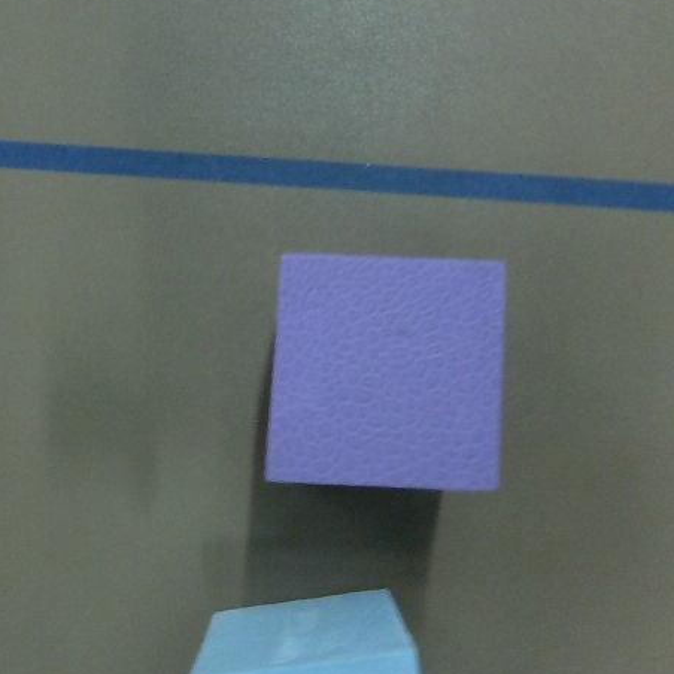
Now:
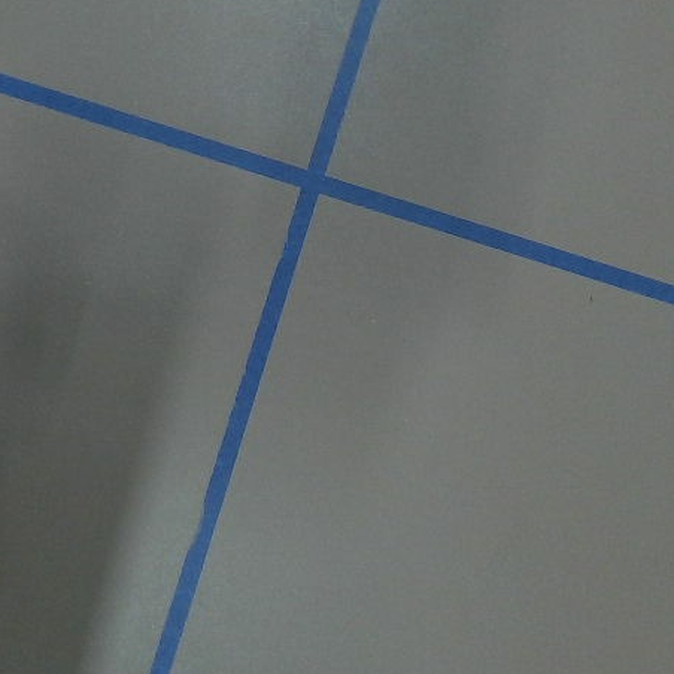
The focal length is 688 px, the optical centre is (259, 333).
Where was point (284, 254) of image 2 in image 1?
out of view
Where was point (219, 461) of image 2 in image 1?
out of view
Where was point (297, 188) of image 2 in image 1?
out of view
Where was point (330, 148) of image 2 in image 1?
out of view
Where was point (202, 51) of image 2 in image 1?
out of view
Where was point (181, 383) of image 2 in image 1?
out of view
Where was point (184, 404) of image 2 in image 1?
out of view
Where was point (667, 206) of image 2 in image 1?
out of view
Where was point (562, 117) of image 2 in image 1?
out of view
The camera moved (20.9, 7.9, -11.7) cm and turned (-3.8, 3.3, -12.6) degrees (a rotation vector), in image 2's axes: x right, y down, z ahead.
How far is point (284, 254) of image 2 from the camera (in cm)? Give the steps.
Same point in image 1: out of view, so can't triangulate
Depth by eye ≈ 37.0 cm
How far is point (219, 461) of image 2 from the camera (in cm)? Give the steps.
Same point in image 1: out of view, so can't triangulate
Depth by eye ≈ 36.5 cm
